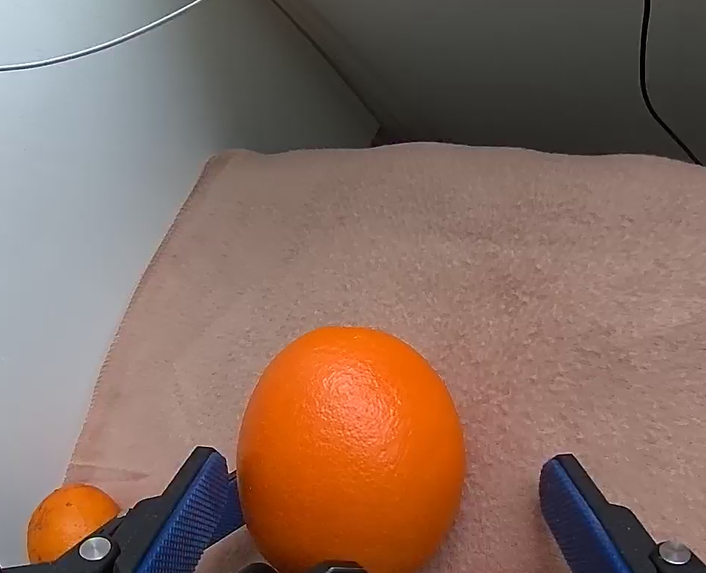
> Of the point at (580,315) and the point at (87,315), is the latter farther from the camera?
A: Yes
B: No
A
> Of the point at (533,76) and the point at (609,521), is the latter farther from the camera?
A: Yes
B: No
B
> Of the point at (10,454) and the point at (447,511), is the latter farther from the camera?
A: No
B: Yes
A
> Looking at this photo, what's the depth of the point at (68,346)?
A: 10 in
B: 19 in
A
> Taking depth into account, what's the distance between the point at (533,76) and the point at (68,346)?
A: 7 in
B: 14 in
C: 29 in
B
